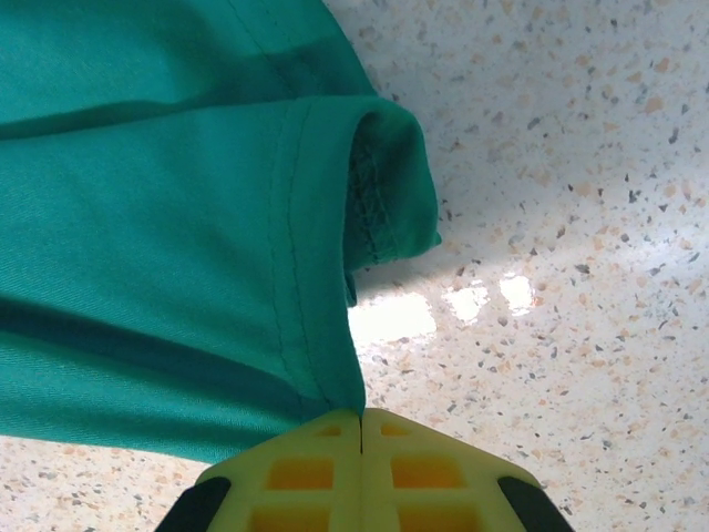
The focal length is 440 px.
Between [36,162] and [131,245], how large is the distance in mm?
31

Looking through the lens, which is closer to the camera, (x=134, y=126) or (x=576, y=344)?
(x=134, y=126)

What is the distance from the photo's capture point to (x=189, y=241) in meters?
0.114

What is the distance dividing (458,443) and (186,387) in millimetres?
85

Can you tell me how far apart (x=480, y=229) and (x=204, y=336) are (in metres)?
0.083

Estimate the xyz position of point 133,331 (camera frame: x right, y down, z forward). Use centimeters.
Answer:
(-6.3, 1.7, 12.3)

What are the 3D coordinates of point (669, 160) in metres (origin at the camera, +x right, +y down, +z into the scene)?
(0.082, -0.029, 0.112)

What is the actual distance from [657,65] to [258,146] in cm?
9.9

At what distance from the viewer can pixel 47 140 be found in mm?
108

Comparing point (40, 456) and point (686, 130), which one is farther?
point (40, 456)

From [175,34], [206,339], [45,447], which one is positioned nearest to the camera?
[175,34]

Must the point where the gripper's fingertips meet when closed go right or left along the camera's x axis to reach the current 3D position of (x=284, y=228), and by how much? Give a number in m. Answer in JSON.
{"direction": "left", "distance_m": 0.020}

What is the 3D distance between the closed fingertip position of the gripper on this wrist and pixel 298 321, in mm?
37

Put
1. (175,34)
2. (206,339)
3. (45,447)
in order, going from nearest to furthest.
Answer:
(175,34) → (206,339) → (45,447)

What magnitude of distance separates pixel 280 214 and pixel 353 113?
0.031 m

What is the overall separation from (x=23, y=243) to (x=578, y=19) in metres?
0.151

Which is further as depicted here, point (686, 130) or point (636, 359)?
point (636, 359)

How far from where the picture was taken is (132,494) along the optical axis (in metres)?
0.154

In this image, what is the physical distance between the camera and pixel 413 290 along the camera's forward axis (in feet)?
0.412

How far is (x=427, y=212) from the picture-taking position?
0.113 metres

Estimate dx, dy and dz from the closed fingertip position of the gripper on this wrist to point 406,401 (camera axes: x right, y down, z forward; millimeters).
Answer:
(15, 8, 46)

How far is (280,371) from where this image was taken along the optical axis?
12.5cm

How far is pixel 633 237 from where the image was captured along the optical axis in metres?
0.119

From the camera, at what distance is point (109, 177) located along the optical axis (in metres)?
0.109

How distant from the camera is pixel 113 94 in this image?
0.345 ft

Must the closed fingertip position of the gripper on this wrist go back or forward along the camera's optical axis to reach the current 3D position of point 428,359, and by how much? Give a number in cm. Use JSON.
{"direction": "forward", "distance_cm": 4.1}

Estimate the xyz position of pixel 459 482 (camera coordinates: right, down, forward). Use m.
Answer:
(0.016, 0.033, 0.067)
